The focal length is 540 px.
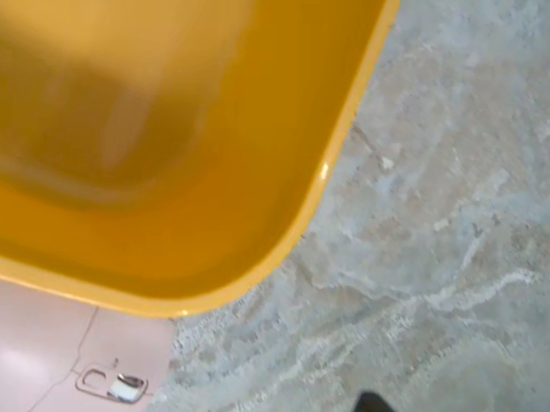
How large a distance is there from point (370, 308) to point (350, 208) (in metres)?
0.054

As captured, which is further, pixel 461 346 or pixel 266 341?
pixel 461 346

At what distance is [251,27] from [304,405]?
0.582 feet

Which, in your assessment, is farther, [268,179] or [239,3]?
[239,3]

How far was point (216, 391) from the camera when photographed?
0.861 feet

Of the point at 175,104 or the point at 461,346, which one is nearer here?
the point at 175,104

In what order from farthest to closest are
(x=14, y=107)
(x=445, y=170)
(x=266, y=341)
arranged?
(x=445, y=170)
(x=266, y=341)
(x=14, y=107)

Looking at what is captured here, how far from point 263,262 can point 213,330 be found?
3.55 inches

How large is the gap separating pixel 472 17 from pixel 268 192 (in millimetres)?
174

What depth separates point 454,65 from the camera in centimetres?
29.8

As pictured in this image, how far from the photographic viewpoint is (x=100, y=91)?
0.628 ft

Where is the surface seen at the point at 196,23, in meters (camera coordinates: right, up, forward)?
(-0.031, 0.067, 0.205)

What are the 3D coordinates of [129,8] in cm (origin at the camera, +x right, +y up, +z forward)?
(-5.4, 6.9, 18.9)

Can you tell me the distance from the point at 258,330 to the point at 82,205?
10.9 centimetres

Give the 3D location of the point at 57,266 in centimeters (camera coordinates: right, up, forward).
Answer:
(-5.8, -1.5, 14.0)

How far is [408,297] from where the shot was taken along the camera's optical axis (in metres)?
0.320

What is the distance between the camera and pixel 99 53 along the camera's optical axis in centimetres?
18.7

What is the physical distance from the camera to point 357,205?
0.284 meters

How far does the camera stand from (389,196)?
29.4 centimetres

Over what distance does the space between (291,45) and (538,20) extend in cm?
19.0

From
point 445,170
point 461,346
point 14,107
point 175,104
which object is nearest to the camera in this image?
point 14,107

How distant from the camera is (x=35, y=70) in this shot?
176 millimetres

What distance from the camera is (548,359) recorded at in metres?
0.409
